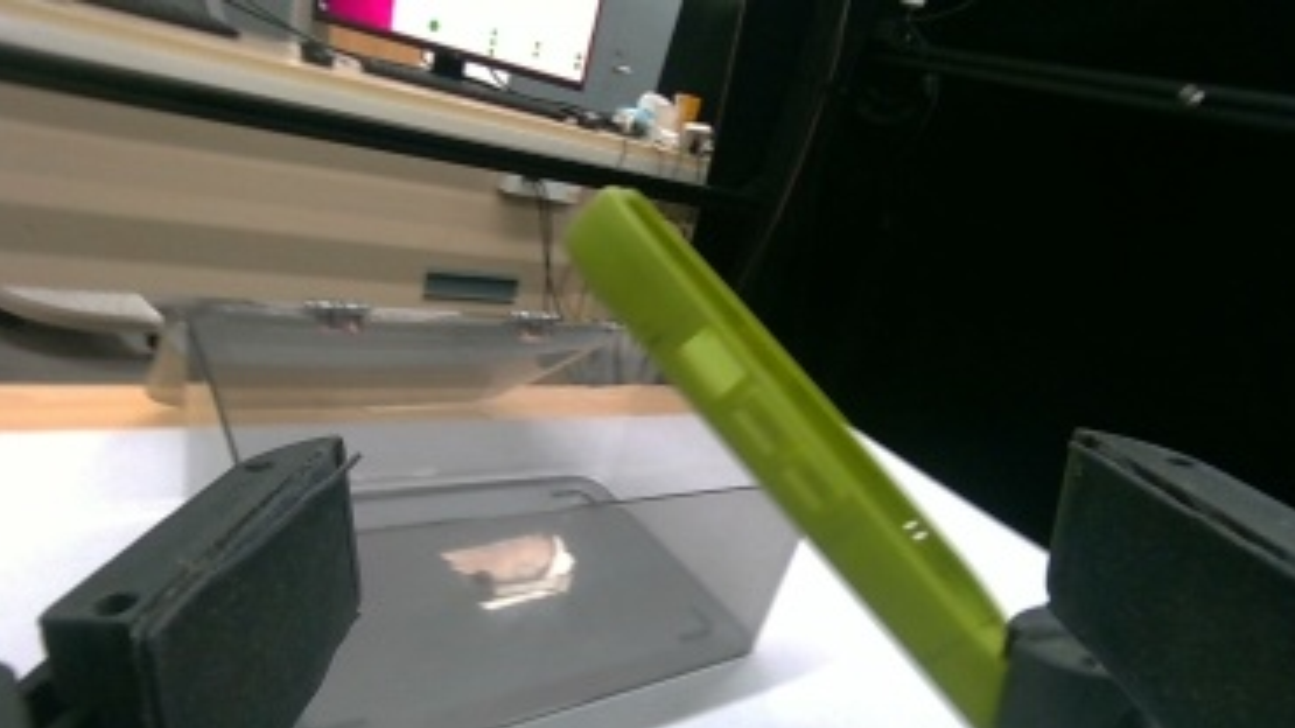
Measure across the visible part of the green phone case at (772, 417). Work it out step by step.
Actual size ≈ 11.7 cm
Edge pixels: (588, 206), (1002, 680)
Apparent size = √((1002 - 588)² + (680 - 206)²) = 629 px
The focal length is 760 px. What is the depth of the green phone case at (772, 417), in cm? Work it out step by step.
Depth = focal length × actual size / apparent size = 760 × 11.7 / 629 = 14.1 cm
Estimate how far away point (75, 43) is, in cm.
105.8
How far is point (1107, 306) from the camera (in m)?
1.167
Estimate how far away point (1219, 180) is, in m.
1.018
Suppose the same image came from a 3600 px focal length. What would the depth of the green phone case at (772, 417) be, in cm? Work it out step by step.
Depth = focal length × actual size / apparent size = 3600 × 11.7 / 629 = 67.0 cm
